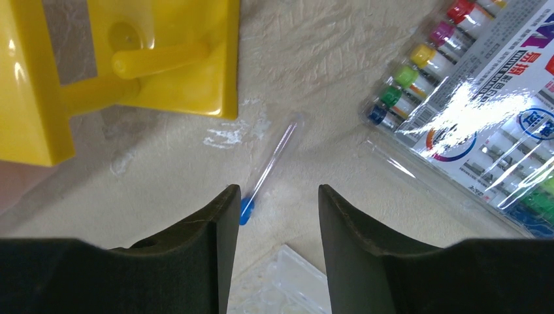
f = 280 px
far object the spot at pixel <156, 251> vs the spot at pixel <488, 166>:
the spot at pixel <488, 166>
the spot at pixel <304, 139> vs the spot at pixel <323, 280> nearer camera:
the spot at pixel <304, 139>
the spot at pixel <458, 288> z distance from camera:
3.7 cm
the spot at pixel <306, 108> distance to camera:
16.7 cm
